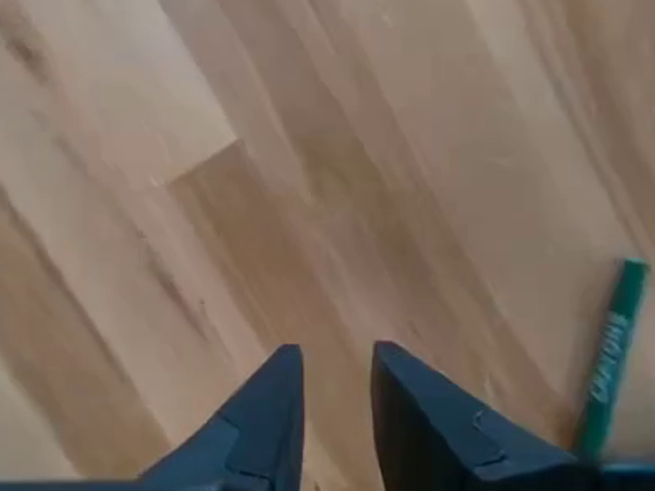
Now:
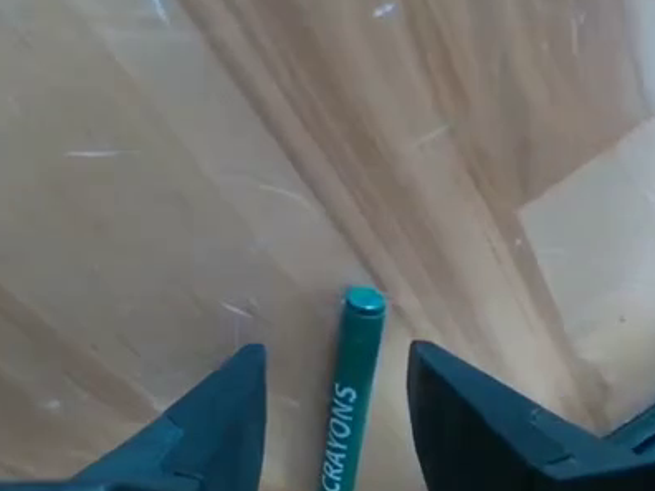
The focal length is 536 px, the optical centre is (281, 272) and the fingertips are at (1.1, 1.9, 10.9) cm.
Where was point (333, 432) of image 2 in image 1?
[605, 349]
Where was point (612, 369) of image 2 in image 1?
out of view
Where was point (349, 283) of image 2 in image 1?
[625, 255]
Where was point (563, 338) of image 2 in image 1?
out of view
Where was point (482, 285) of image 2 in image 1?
out of view
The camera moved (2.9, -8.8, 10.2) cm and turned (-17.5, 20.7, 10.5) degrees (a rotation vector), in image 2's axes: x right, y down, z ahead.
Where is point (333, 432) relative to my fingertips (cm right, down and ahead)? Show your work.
Match in image 1: (605, 349)
Lens distortion: small
Without the rotation = (605, 349) rotated by (17.5, -20.7, -10.5) degrees = (376, 147)
Parallax in y = 147 - 432 = -285 px
Pixels from centre = 147 - 272 = -125 px
Depth = (focal length * move down - pixels from centre * move ahead) / parallax = (536 * (-8.8) - (-125) * 10.2) / (-285) = (-4716.8 - (-1275)) / (-285) = -3441.8 / (-285) = 12.1 cm
Right of the camera = (x - centre x) * depth / focal length = (333 - 281) * 12.1 / 536 = 1.2 cm
Down from the camera = (y - centre y) * depth / focal length = (432 - 272) * 12.1 / 536 = 3.6 cm
From the fingertips = (right, down, depth) - fingertips = (1.2, 3.6, 12.1) - (1.1, 1.9, 10.9) = (0.1, 1.7, 1.2) cm
Is that point where the fingertips would close? no
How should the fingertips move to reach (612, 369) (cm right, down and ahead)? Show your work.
Match in image 1: out of view, so can't triangulate
Estimated depth: about 15.0 cm
Right of the camera: about 9.4 cm
Down from the camera: about 2.8 cm
From the fingertips = (right, down, depth) - fingertips = (9.4, 2.8, 15.0) - (1.1, 1.9, 10.9) = (8.3, 0.9, 4.1) cm
Is that point where the fingertips would close? no
